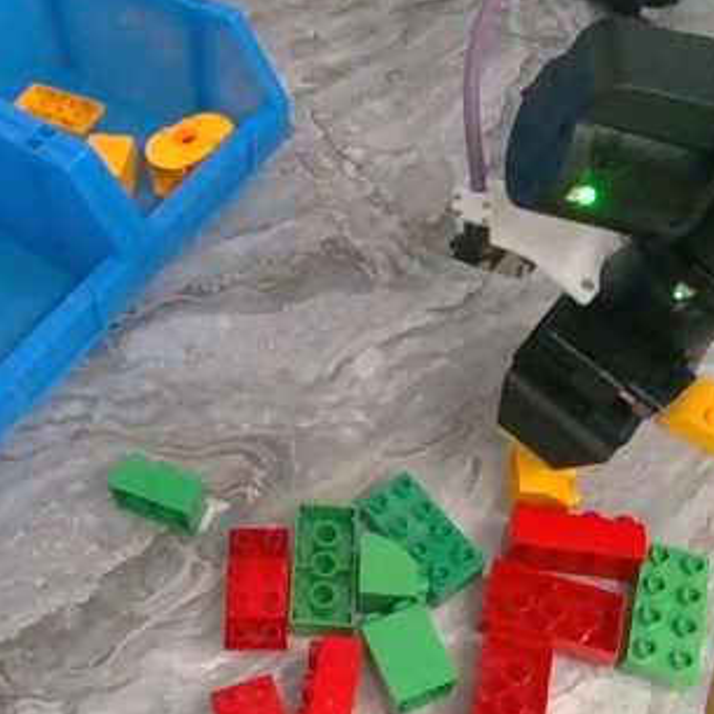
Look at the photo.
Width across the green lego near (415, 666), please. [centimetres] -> Approximately 3.2 centimeters
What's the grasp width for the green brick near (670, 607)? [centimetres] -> Approximately 3.4 centimeters
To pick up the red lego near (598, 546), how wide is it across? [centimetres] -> Approximately 2.9 centimeters
